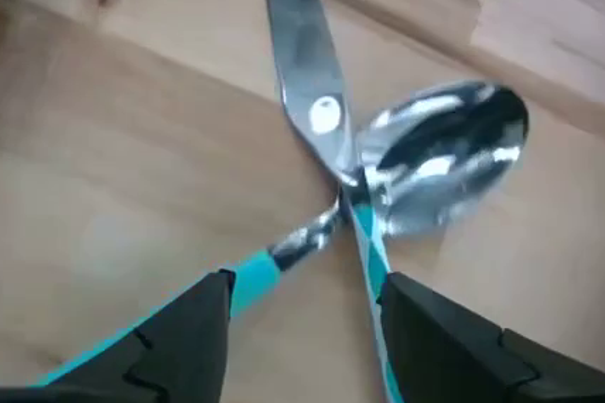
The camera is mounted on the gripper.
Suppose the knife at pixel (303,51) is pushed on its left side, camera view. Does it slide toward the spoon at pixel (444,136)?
Yes.

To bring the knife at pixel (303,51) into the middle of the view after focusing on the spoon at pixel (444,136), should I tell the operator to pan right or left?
Left.

